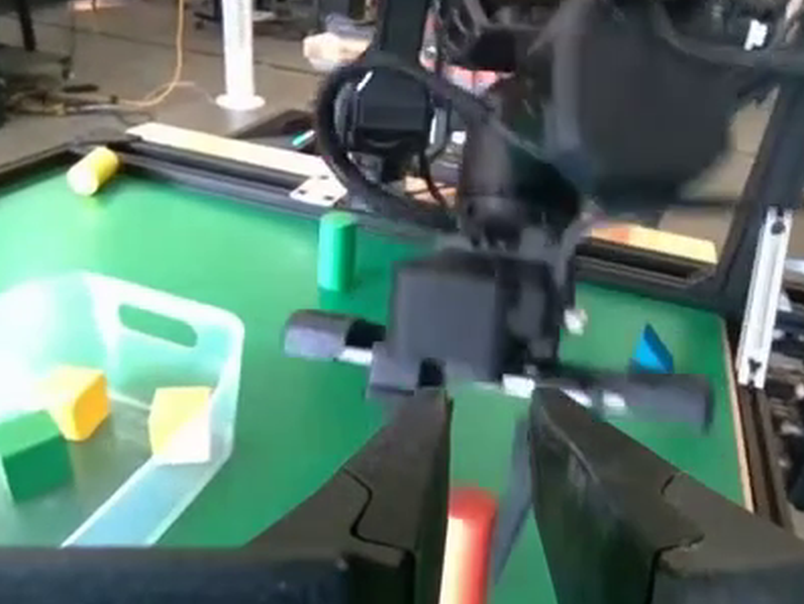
<question>Which direction would be a mistaken instruction for sliding from the blue block located at (647, 352) over to the yellow block located at (77, 403) in this image, right or left?</question>
<answer>Right</answer>
<question>In the camera image, which way should you move to go from the yellow block located at (77, 403) toward the blue block located at (647, 352), left or right?</question>
<answer>Right</answer>
